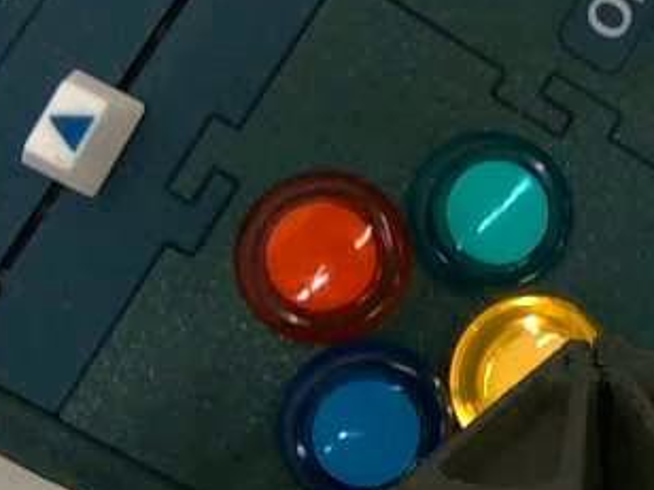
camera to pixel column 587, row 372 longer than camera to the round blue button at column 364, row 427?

no

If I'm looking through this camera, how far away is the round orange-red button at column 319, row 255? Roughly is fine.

~17 cm

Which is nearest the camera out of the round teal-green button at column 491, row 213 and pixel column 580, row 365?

pixel column 580, row 365

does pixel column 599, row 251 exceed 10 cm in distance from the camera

yes

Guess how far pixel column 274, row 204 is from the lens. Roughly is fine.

~18 cm

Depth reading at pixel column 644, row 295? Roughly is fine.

~18 cm

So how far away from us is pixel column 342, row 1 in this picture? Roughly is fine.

~18 cm

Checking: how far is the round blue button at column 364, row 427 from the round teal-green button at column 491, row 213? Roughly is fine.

~5 cm

